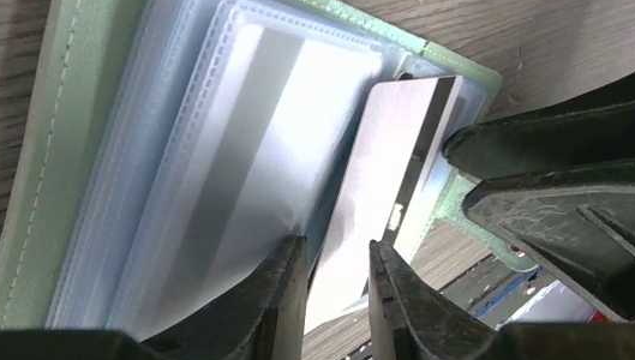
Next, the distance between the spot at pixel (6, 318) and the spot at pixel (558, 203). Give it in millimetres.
Approximately 151 mm
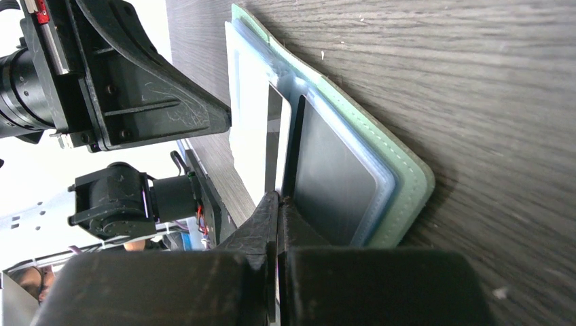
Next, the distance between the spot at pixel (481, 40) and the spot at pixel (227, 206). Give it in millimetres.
Approximately 280 mm
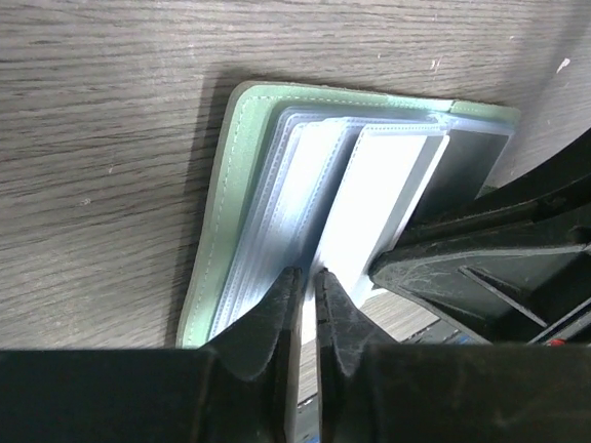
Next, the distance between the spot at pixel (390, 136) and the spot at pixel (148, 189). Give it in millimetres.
Approximately 75 mm
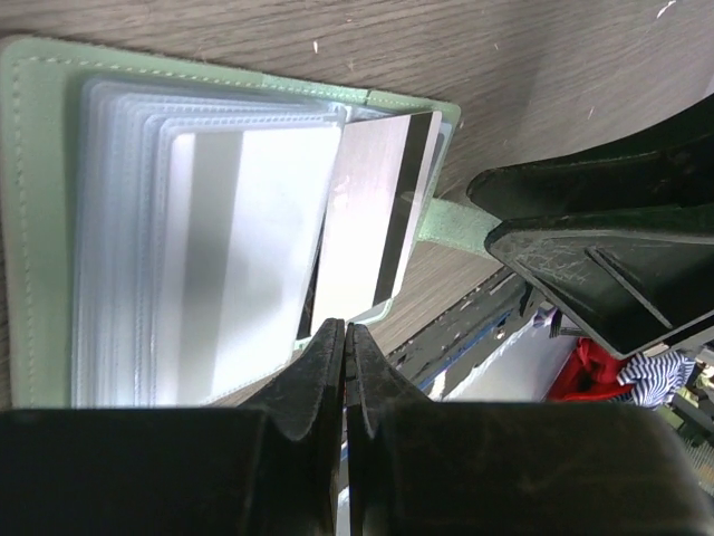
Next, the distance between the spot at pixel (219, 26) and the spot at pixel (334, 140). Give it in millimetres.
Approximately 41 mm
